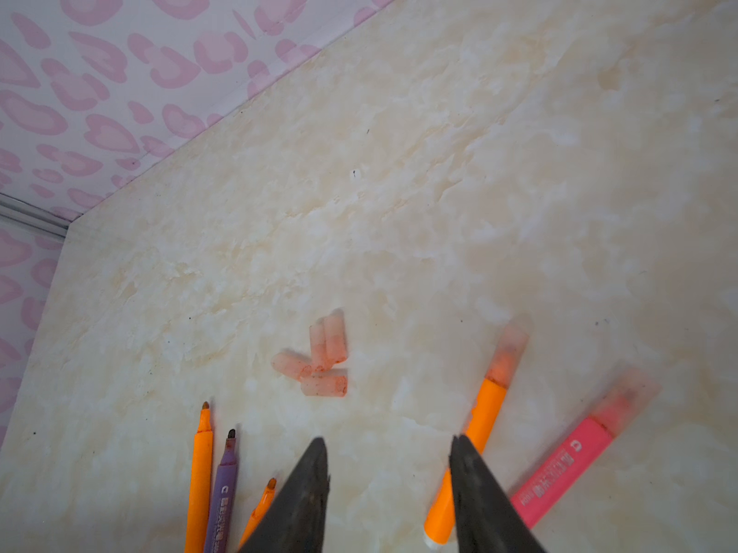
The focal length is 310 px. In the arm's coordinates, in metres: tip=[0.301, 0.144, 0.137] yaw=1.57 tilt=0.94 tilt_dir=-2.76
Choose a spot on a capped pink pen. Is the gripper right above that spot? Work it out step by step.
Capped pink pen: pixel (569, 460)
Where the gripper would land: (473, 429)
Error right in the picture ≈ 0.053 m
Error up in the picture ≈ -0.012 m
Picture right, in the arm's axes = (cos(yaw), sin(yaw)) = (cos(1.57), sin(1.57)) = (0.001, 1.000)
Picture up, in the arm's axes = (-sin(yaw), cos(yaw)) = (-1.000, 0.001)
Move = error right × picture right + error up × picture up = 0.053 × (0.001, 1.000) + (-0.012) × (-1.000, 0.001) = (0.012, 0.053) m
Goal = tip + move = (0.301, 0.144) + (0.012, 0.053) = (0.313, 0.197) m
Length of the move = √(0.012² + 0.053²) = 0.054 m
Lined up (within 0.02 m)? 0.054 ≥ 0.02, so no
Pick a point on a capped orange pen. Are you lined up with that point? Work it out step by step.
Capped orange pen: pixel (487, 431)
Where the gripper would land: (473, 429)
Error right in the picture ≈ 0.011 m
Error up in the picture ≈ 0.000 m
Picture right, in the arm's axes = (cos(yaw), sin(yaw)) = (cos(1.57), sin(1.57)) = (0.001, 1.000)
Picture up, in the arm's axes = (-sin(yaw), cos(yaw)) = (-1.000, 0.001)
Move = error right × picture right + error up × picture up = 0.011 × (0.001, 1.000) + 0.000 × (-1.000, 0.001) = (0.000, 0.011) m
Goal = tip + move = (0.301, 0.144) + (0.000, 0.011) = (0.301, 0.155) m
Length of the move = √(0.000² + 0.011²) = 0.011 m
Lined up (within 0.02 m)? 0.011 < 0.02, so yes
